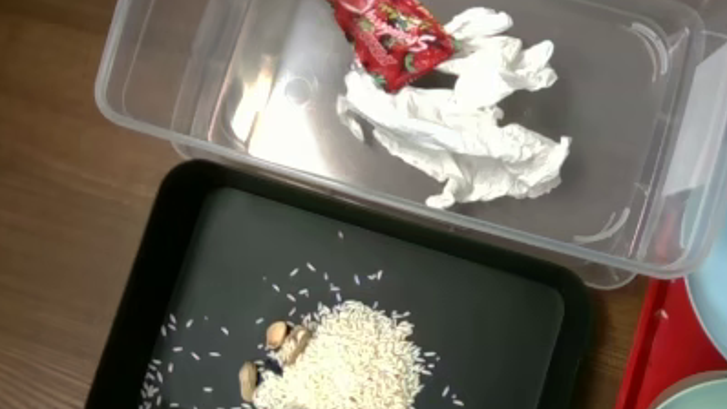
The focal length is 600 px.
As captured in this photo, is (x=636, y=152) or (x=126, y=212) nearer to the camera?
(x=636, y=152)

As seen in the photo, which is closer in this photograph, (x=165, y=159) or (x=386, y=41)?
(x=386, y=41)

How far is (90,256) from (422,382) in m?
0.24

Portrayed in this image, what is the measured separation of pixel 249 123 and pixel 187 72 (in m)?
0.05

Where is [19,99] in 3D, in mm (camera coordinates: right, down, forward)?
(-245, -75, 461)

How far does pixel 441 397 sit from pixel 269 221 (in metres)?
0.16

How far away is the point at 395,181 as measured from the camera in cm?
38.7

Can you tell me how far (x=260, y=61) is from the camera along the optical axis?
42.1cm

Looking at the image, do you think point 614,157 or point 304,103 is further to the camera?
point 304,103

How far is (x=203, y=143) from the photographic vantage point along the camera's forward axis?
0.32 metres

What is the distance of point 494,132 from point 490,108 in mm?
14

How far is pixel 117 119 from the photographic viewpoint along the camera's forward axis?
0.33 meters

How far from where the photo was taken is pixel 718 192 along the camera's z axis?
0.25 m

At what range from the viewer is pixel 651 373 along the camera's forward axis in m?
0.34

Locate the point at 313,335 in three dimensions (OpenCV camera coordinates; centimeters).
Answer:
(-3.1, 8.4, 38.2)

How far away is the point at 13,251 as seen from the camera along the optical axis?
44.2 cm

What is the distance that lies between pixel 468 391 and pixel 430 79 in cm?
19.3

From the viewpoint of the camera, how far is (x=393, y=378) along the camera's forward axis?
0.37 meters

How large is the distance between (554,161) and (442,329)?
12.4 centimetres

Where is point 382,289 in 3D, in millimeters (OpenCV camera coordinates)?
(13, 54, 378)

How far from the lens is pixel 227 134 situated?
415mm

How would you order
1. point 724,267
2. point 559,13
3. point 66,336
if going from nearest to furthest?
point 724,267, point 559,13, point 66,336

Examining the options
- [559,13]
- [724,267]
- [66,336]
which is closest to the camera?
[724,267]
